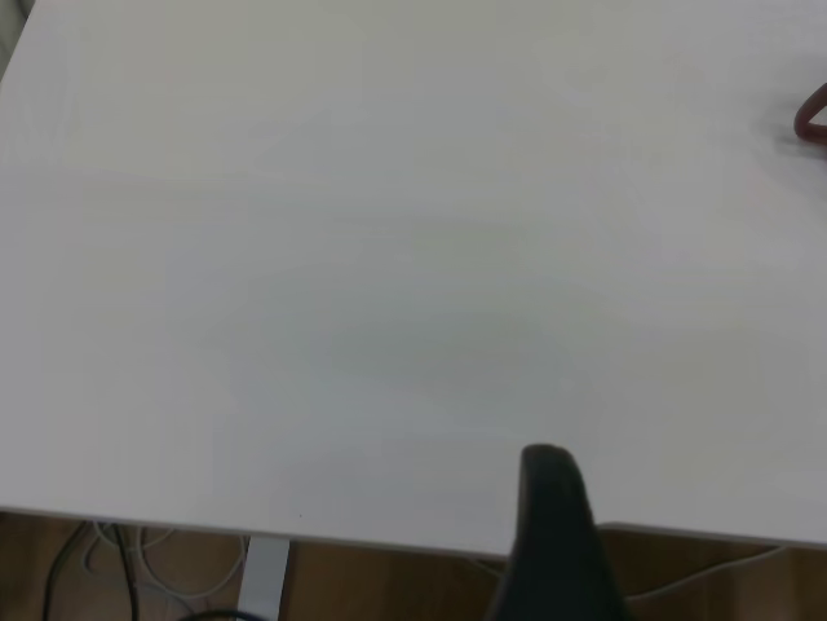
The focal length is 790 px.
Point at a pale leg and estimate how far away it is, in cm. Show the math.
Pixel: (265, 575)
Endpoints: (244, 574), (282, 580)
Size in pixels = sqrt((282 - 244)**2 + (580 - 574)**2) = 38 px
True size ~ 7.4 cm
Distance = focal length * true size / size in pixels = 790 * 7.4 / 38 = 153.8 cm
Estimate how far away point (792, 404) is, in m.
0.491
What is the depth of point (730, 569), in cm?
143.0
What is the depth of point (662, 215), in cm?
54.7
